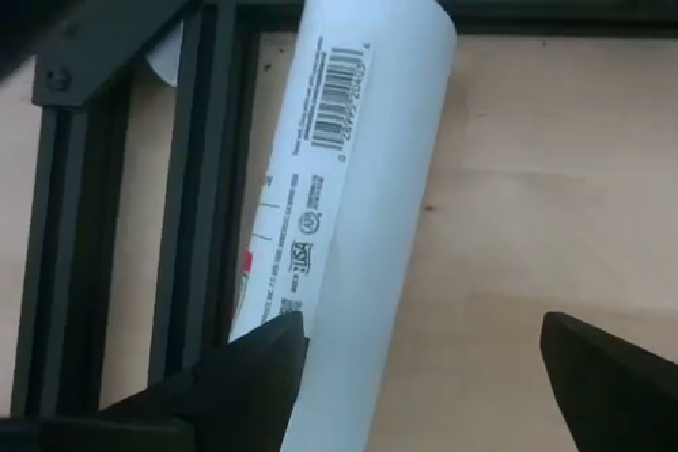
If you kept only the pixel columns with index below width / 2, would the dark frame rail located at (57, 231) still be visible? yes
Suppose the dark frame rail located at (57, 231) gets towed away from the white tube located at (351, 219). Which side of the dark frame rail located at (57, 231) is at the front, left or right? left
